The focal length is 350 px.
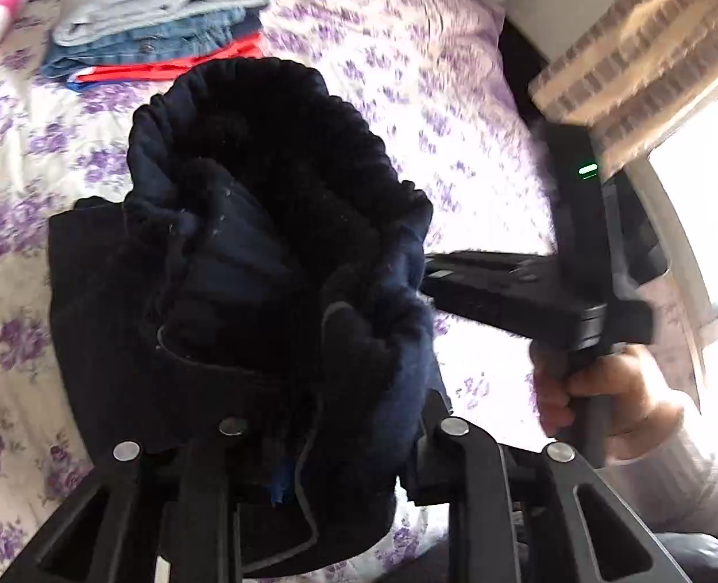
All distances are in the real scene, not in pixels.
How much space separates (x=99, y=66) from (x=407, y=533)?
53.1 cm

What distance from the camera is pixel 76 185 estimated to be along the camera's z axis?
0.22 metres

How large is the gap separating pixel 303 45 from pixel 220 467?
0.57 metres

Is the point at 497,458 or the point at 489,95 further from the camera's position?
the point at 489,95

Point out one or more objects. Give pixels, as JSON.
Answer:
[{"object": "curtain", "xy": [678, 46]}]

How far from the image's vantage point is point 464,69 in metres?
0.68

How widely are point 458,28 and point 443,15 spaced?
4.8 centimetres

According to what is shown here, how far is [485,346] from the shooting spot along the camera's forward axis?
41.4cm

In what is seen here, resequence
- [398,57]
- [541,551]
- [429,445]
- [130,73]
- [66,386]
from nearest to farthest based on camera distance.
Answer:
[541,551]
[429,445]
[66,386]
[130,73]
[398,57]

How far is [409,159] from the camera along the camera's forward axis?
47.0 cm

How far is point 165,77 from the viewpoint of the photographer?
0.921ft

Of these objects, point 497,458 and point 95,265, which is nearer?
point 497,458

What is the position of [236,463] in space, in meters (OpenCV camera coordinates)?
(-0.026, 0.038, 0.068)

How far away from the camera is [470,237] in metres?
0.47

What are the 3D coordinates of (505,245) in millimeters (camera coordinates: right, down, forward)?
(230, -70, 520)

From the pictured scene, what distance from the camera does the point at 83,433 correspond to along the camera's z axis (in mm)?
159

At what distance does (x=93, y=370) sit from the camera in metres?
0.17

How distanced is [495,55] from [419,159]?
1.732 ft
